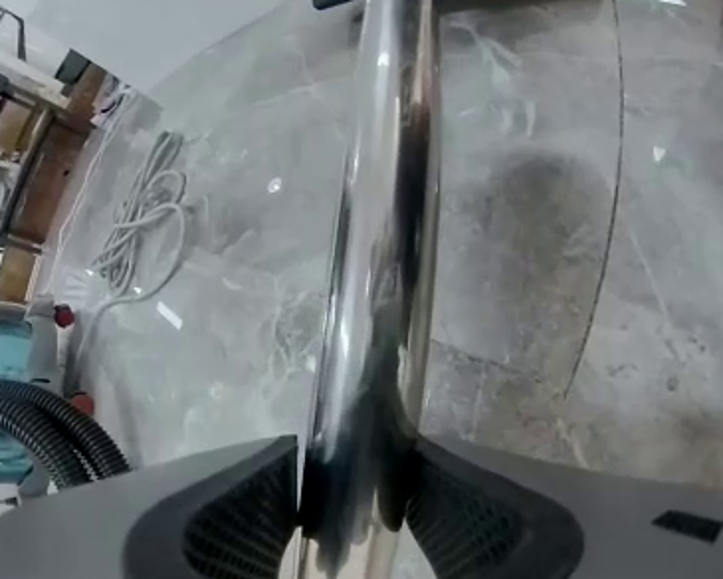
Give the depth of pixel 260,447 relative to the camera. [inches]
3.1 inches.
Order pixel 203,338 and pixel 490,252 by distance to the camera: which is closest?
Pixel 490,252.
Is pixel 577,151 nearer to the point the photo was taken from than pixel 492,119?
Yes.
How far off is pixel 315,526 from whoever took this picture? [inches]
3.1 inches.
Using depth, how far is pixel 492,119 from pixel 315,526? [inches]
8.4 inches.
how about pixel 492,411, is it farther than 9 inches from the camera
No.
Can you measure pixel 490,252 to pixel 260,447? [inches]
5.1 inches.
